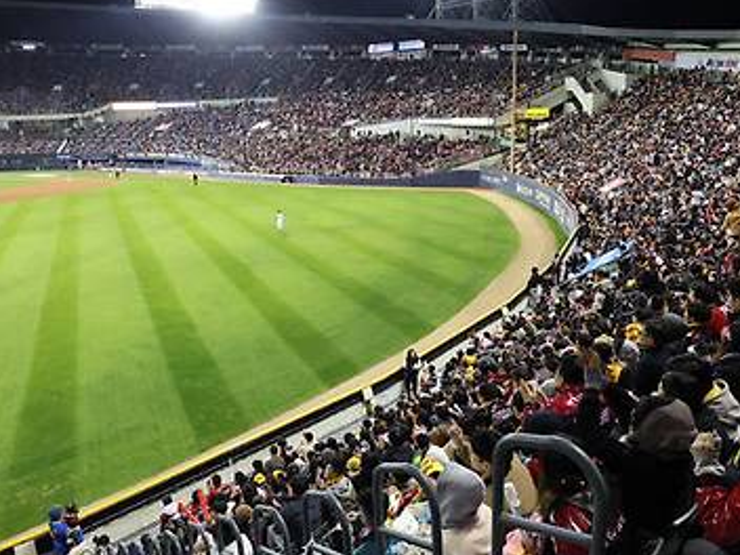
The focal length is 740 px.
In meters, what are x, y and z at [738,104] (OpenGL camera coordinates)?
(15.87, 7.50, -33.67)

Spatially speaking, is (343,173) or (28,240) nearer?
(28,240)

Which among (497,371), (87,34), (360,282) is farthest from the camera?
(87,34)

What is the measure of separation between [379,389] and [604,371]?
9115 mm

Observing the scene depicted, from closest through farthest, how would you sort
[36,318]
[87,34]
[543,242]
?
[36,318] < [543,242] < [87,34]

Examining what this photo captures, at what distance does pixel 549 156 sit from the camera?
4453 cm

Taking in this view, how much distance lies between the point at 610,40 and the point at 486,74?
11301mm

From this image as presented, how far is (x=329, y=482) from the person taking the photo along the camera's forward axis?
361 inches

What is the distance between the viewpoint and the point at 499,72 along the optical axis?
2562 inches

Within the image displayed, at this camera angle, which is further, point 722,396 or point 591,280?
point 591,280

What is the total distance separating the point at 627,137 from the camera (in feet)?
127

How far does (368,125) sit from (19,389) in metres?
51.8

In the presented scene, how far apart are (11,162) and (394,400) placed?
66.6 m

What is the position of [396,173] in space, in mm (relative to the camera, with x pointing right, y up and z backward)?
(1730, 7225, -51817)

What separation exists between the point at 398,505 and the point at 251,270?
20784 millimetres

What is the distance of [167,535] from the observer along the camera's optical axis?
24.8 feet

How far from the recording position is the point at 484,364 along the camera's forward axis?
12456 millimetres

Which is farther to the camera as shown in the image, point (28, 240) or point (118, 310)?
point (28, 240)

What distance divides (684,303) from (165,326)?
14.4 metres

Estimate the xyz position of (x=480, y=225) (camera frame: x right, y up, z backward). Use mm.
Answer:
(4820, 2275, -33352)

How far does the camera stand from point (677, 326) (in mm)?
6234

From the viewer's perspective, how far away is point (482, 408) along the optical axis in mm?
8668

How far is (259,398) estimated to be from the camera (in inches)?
622
